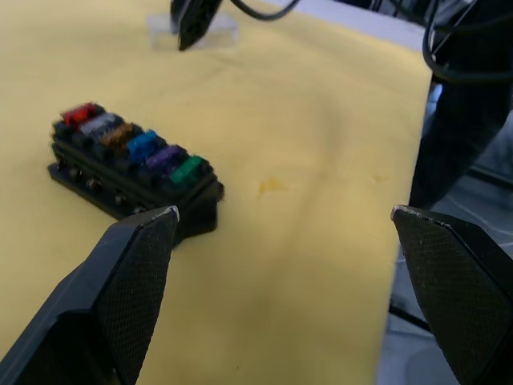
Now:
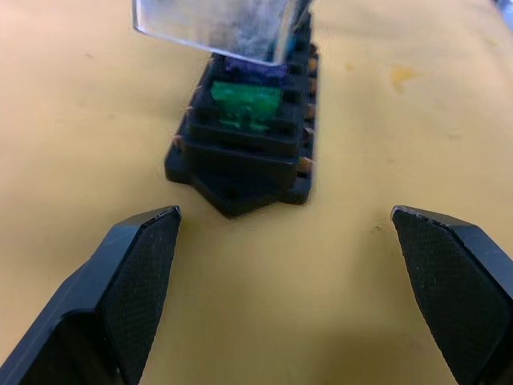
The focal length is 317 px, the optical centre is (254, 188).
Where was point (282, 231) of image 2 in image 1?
hidden
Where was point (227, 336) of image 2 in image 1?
out of view
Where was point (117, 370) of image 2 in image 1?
on the gripper
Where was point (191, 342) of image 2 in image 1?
out of view
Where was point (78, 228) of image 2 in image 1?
out of view
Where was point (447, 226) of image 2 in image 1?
on the gripper
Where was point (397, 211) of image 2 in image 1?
on the gripper
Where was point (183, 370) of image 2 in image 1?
out of view
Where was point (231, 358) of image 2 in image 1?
out of view
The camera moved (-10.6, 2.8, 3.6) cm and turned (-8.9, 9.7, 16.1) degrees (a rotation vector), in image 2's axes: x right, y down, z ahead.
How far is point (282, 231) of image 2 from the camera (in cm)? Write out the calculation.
In image 1: hidden, so can't triangulate
Depth ≈ 11.2 cm
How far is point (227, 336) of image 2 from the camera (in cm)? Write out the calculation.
In image 1: out of view, so can't triangulate
Depth ≈ 9.0 cm
